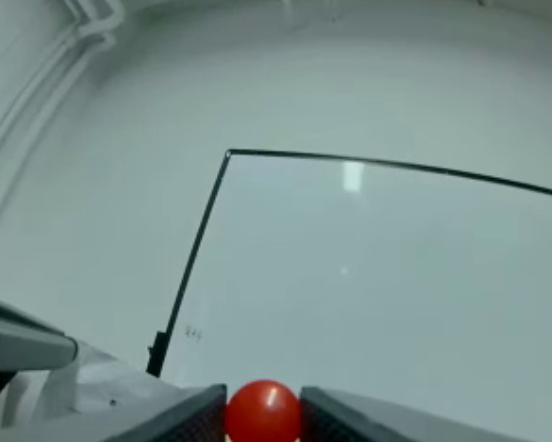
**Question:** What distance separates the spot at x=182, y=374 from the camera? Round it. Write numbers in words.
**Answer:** Sixty-two centimetres.

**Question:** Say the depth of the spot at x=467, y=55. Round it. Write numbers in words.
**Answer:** One hundred thirty-two centimetres.

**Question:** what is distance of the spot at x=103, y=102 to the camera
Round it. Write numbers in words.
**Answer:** One hundred eighty-four centimetres.

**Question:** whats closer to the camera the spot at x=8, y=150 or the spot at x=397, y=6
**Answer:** The spot at x=8, y=150.

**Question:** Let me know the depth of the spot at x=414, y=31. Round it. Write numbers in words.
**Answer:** One hundred forty-eight centimetres.

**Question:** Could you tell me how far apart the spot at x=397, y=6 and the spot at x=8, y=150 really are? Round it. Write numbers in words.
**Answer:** Two hundred seventy-three centimetres.

